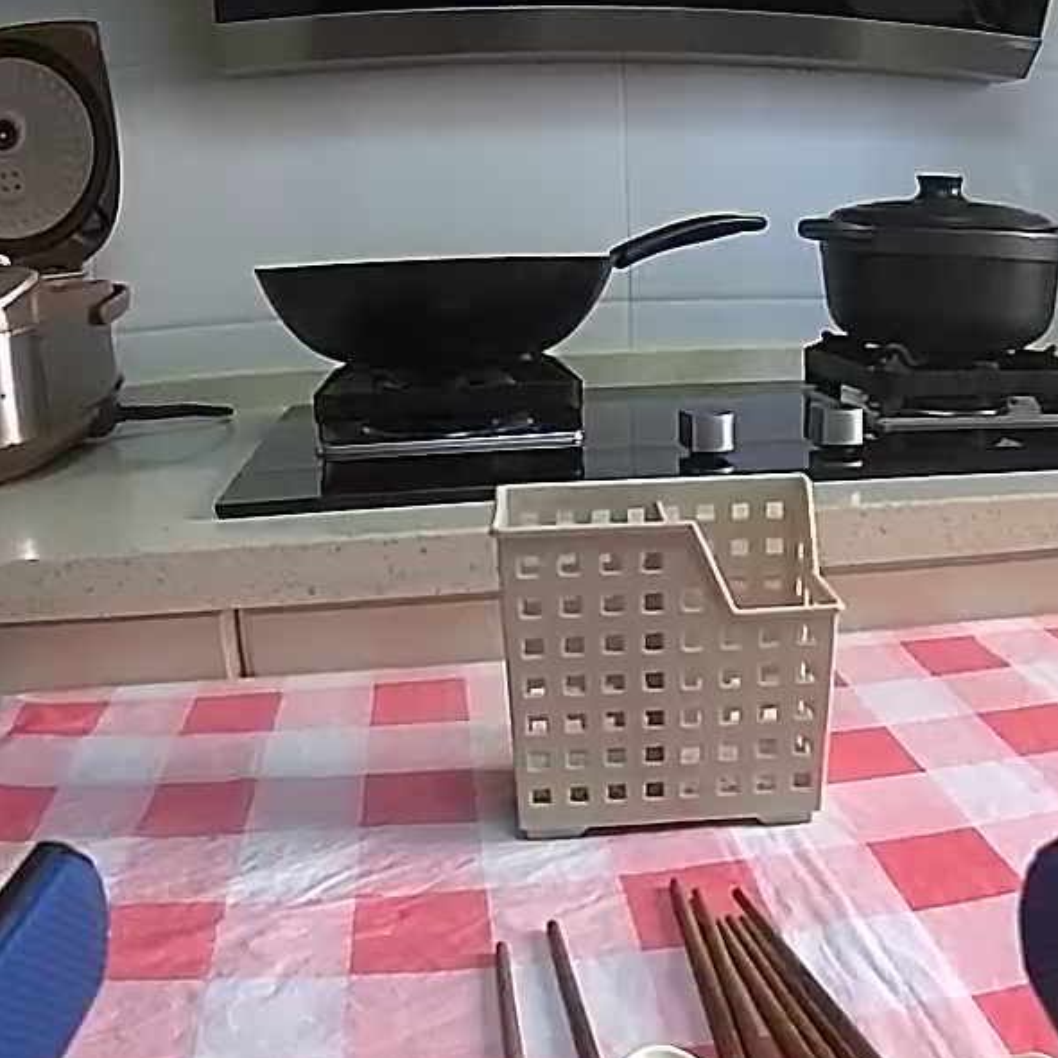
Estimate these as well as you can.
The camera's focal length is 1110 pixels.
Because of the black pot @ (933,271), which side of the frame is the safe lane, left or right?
Left.

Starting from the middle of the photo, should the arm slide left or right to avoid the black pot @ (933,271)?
Left.

